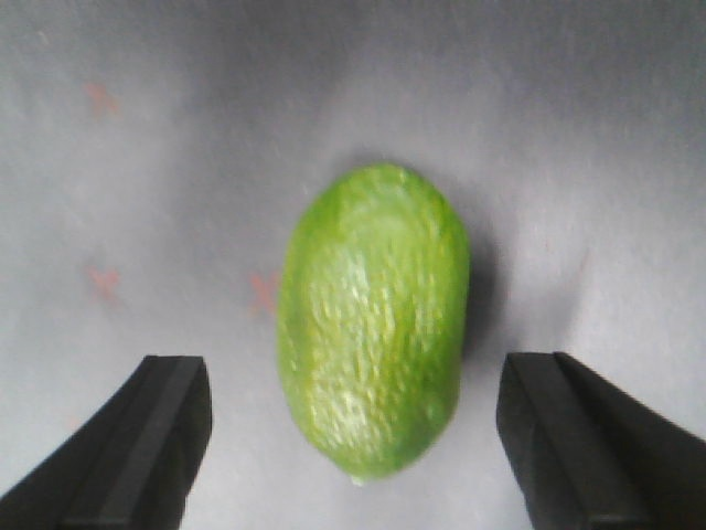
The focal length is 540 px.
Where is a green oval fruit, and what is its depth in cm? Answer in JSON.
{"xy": [371, 311], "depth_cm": 12.7}
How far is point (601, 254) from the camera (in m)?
0.165
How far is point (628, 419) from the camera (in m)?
0.088
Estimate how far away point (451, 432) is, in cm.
17.5
